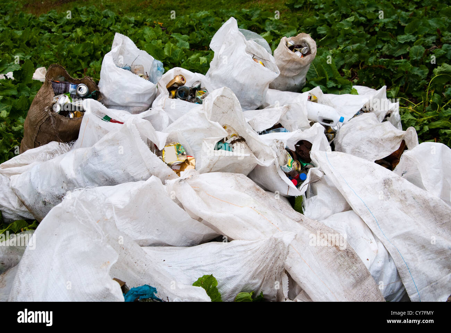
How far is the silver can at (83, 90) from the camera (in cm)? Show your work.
Opposite edges: (82, 83), (82, 97)
Physical span ≈ 8.3 cm
Span in pixels = 97 - 83 = 14 px
Focal length ≈ 370 px
Distance = focal length * physical span / span in pixels = 370 * 8.3 / 14 = 219.4 cm
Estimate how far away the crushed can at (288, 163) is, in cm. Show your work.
Opposite edges: (285, 150), (288, 173)
Physical span ≈ 12.4 cm
Span in pixels = sqrt((288 - 285)^2 + (173 - 150)^2) = 23 px
Distance = focal length * physical span / span in pixels = 370 * 12.4 / 23 = 199.5 cm
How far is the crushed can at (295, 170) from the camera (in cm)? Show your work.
Opposite edges: (298, 161), (292, 177)
Physical span ≈ 9.8 cm
Span in pixels = sqrt((298 - 292)^2 + (177 - 161)^2) = 17 px
Distance = focal length * physical span / span in pixels = 370 * 9.8 / 17 = 213.3 cm
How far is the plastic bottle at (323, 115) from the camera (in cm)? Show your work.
Opposite edges: (306, 109), (343, 119)
Physical span ≈ 24.6 cm
Span in pixels = sqrt((343 - 306)^2 + (119 - 109)^2) = 38 px
Distance = focal length * physical span / span in pixels = 370 * 24.6 / 38 = 239.5 cm
